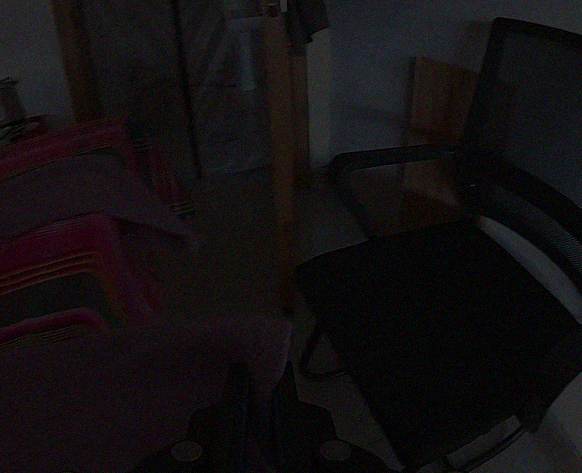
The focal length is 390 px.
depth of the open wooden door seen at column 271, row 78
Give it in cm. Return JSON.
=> {"result_cm": 77.4}
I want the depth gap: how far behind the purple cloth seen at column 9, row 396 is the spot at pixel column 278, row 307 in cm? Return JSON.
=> {"result_cm": 106.9}
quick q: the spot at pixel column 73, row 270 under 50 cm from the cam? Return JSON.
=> {"result": true}
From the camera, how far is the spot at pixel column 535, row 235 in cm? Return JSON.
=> {"result_cm": 69.5}
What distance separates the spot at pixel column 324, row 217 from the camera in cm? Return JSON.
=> {"result_cm": 160.9}
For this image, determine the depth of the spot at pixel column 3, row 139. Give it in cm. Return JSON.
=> {"result_cm": 103.3}
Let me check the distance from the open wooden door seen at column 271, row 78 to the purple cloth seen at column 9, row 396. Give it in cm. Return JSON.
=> {"result_cm": 76.4}
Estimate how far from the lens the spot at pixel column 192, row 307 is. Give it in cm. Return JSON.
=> {"result_cm": 120.2}
